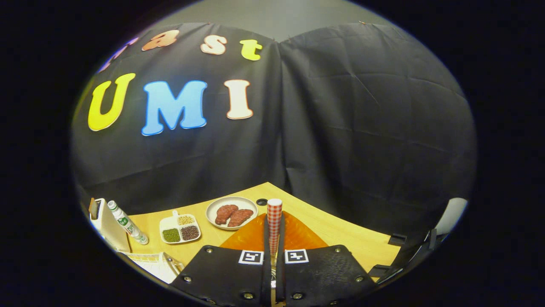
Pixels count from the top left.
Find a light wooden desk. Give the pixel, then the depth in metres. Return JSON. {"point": [341, 233], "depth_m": 0.348}
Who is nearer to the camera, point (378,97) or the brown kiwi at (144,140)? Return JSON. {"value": null}
